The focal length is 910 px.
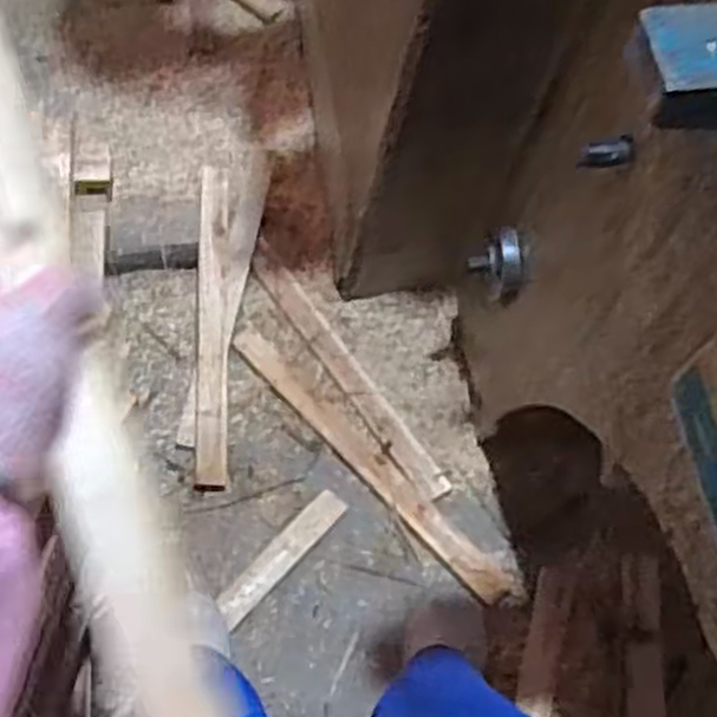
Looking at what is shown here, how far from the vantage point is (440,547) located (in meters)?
1.174

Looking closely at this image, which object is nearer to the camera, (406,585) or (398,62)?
(398,62)

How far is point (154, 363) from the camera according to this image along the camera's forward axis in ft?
4.045

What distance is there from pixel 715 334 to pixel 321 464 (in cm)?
57.1

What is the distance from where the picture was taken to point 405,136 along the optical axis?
1122 mm

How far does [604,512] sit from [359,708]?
41.4 cm

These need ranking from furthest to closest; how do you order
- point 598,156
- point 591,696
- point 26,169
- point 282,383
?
1. point 282,383
2. point 591,696
3. point 598,156
4. point 26,169

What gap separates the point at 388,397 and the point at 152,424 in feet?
1.066

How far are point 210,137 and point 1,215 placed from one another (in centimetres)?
102.3

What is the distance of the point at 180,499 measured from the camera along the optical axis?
1147mm

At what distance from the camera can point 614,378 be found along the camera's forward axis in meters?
0.914

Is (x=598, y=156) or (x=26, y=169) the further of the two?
(x=598, y=156)

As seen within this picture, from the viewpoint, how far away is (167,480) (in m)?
1.148

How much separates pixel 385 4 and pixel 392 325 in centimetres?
43.3

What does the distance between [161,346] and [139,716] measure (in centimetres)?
89.5

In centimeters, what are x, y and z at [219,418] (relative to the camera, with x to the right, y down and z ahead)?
(-18.9, 8.2, 120.1)

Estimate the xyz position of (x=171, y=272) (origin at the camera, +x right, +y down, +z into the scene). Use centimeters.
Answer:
(-27.5, -12.3, 131.6)

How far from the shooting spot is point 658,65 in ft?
1.587

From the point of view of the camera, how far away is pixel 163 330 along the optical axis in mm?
1270

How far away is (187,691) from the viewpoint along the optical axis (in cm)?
41.3

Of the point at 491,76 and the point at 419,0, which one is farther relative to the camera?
the point at 491,76

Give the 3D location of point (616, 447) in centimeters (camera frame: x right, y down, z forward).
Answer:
(23.3, 8.8, 91.5)

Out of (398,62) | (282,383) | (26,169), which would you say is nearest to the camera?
(26,169)
